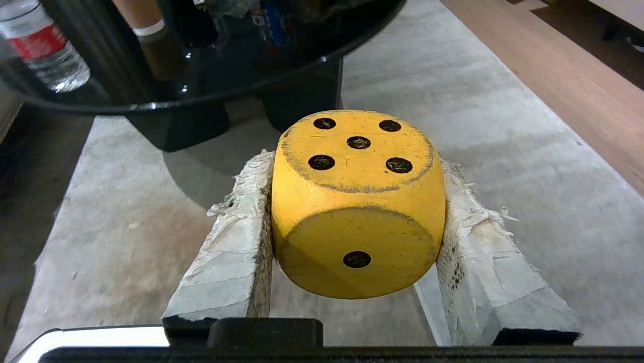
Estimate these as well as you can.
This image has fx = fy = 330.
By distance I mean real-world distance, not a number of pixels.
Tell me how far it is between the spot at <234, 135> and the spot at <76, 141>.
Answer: 22.9 inches
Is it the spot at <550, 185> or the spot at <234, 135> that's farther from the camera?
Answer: the spot at <234, 135>
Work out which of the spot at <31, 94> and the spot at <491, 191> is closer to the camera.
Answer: the spot at <31, 94>
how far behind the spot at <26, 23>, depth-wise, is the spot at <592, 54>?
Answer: 27.8 inches
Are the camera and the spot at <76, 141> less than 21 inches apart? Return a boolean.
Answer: false
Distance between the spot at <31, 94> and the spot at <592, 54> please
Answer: 63.5 inches
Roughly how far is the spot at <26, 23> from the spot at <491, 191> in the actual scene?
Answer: 38.1 inches
